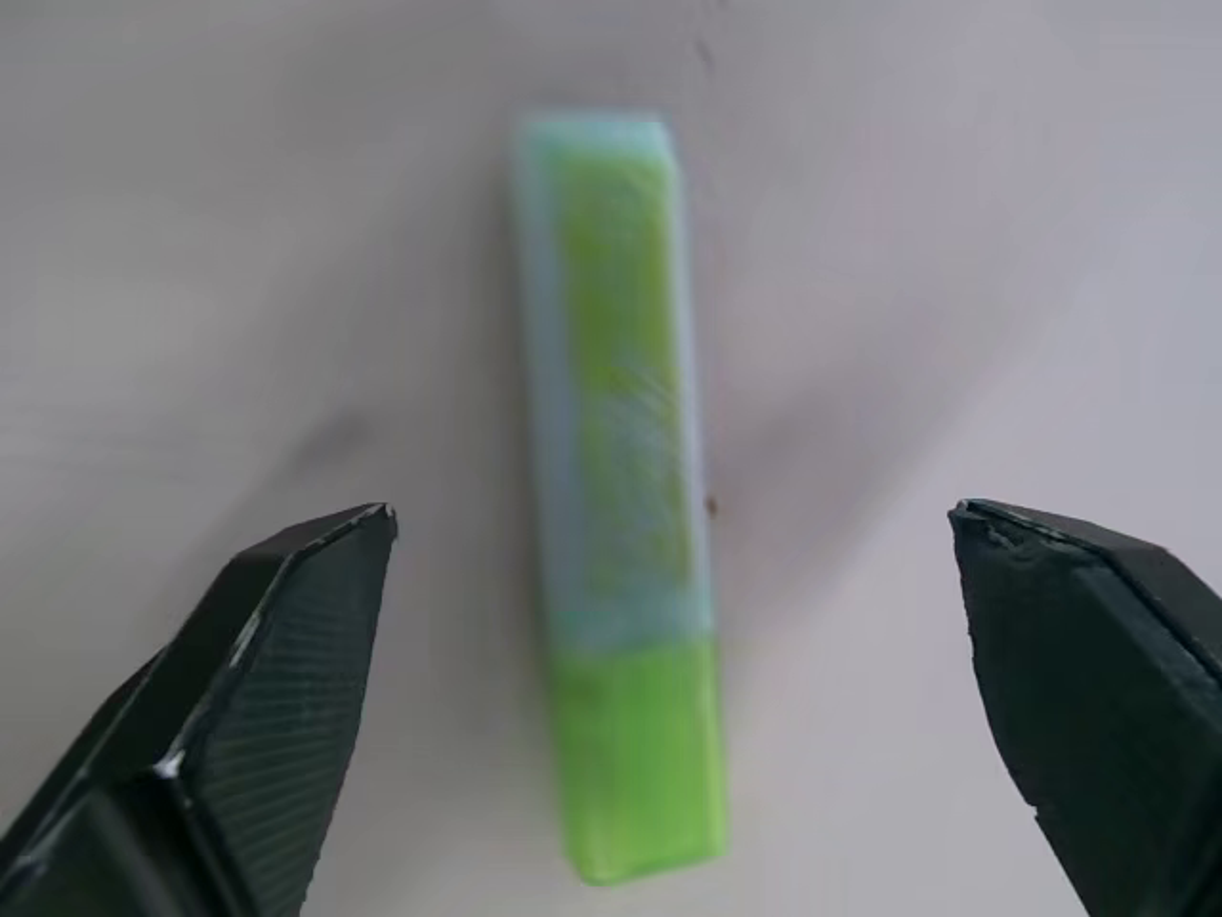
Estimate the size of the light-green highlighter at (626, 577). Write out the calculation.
Physical span ≈ 10.8 cm
Endpoints: (592, 114), (648, 873)
Apparent span = √((648 − 592)² + (873 − 114)²) = 761 px
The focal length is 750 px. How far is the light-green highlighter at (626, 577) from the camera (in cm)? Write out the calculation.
Distance = focal length × physical span / apparent span = 750 × 10.8 / 761 = 10.6 cm
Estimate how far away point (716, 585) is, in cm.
11.7
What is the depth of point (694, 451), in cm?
11.1
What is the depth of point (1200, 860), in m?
0.059
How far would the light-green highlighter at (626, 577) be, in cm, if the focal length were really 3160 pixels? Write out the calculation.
Distance = focal length × physical span / apparent span = 3160 × 10.8 / 761 = 44.8 cm
